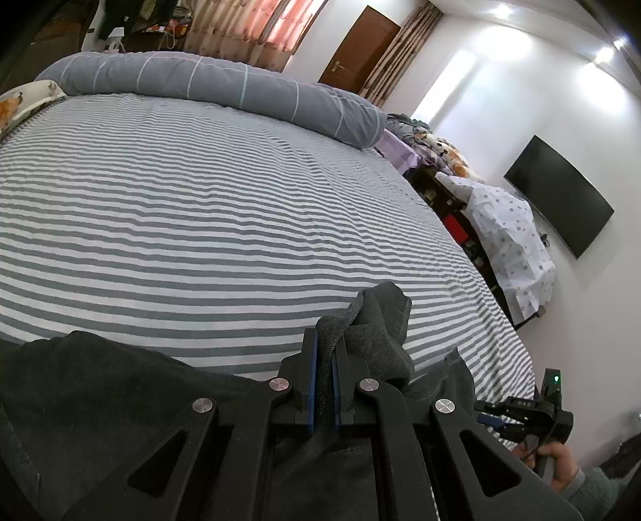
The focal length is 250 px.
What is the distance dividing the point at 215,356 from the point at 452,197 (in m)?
2.004

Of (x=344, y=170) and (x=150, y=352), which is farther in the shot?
(x=344, y=170)

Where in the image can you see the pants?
[373,325]

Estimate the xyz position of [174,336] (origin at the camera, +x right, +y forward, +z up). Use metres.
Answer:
(-0.134, 0.190, -0.060)

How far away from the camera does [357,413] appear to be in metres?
0.065

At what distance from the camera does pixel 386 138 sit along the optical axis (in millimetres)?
2209

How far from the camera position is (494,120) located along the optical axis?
1.738m

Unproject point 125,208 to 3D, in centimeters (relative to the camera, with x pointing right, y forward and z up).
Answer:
(-25.7, 24.0, 8.1)

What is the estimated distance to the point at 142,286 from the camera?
7.88 inches

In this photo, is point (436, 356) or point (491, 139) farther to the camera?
point (491, 139)

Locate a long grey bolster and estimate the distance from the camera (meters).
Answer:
[224, 88], 0.621 meters

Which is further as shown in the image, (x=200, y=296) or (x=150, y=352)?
(x=200, y=296)

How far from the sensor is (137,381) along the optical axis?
127mm

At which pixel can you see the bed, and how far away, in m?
(208, 225), 0.298 m

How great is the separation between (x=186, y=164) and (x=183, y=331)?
315mm

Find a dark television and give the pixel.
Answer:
(561,200)

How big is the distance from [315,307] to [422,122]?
287.2 cm

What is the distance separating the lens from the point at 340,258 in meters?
0.389

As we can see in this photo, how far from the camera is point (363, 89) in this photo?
2939 mm

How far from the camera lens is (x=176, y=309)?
208 millimetres

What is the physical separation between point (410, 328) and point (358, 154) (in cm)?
84.4
